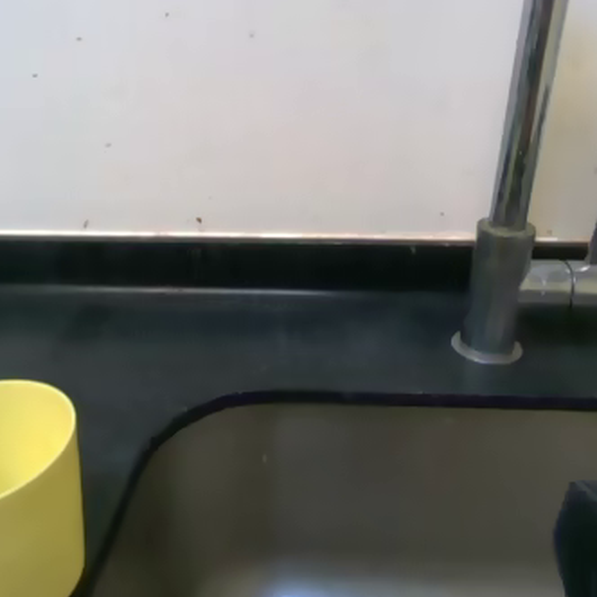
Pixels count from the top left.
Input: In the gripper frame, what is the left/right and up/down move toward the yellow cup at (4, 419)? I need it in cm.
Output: left by 13 centimetres; down by 10 centimetres
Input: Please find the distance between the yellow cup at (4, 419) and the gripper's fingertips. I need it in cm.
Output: approx. 21 centimetres
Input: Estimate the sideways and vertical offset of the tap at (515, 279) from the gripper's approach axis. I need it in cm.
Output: right by 15 centimetres; down by 10 centimetres
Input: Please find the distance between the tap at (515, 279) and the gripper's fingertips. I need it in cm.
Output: approx. 33 centimetres
